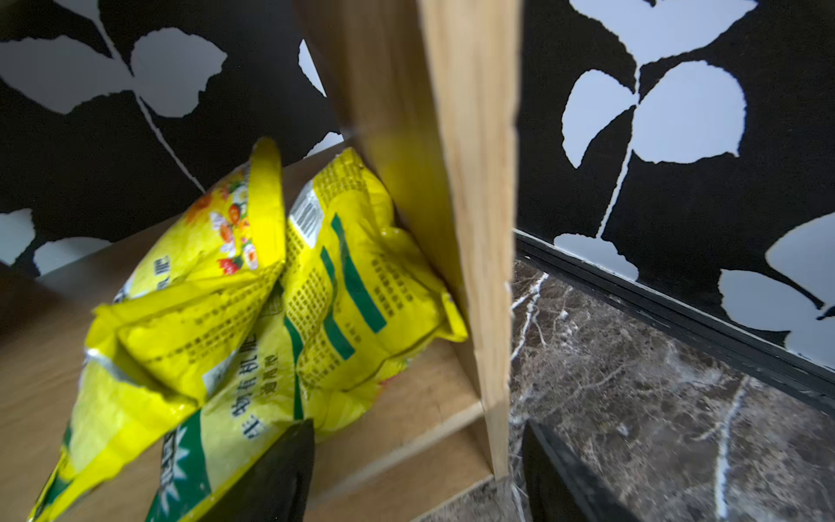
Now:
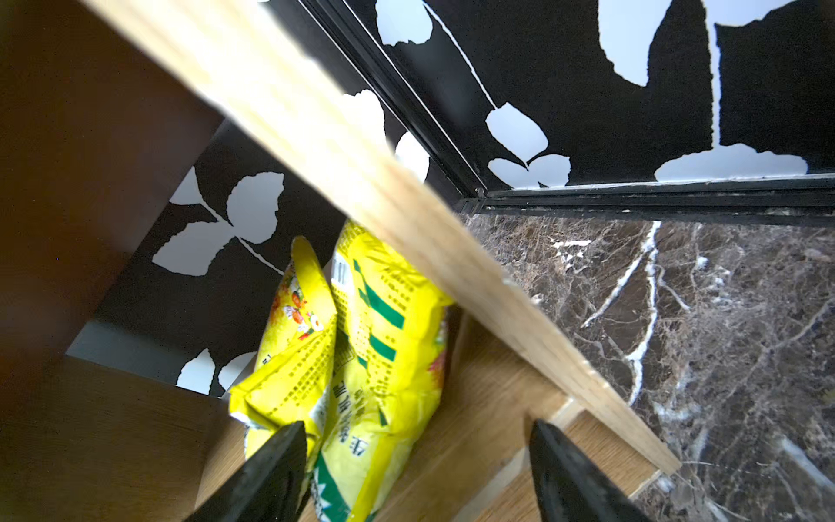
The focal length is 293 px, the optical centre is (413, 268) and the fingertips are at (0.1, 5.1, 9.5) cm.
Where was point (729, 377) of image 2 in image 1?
[554, 400]
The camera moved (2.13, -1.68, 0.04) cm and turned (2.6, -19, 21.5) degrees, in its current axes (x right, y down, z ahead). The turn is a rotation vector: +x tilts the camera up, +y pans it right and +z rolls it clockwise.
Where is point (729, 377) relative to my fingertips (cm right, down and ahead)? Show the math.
In image 1: (554, 400)
Lens distortion: small, but non-square pixels can throw off triangulation
Estimated depth ≈ 19.6 cm
Right of the camera ≈ 21.3 cm
Down from the camera ≈ 6.8 cm
From the fingertips = (right, down, depth) - fingertips = (21.3, 6.8, 19.6) - (0.1, 5.1, 9.5) = (21.2, 1.7, 10.1) cm
Is that point where the fingertips would close? no
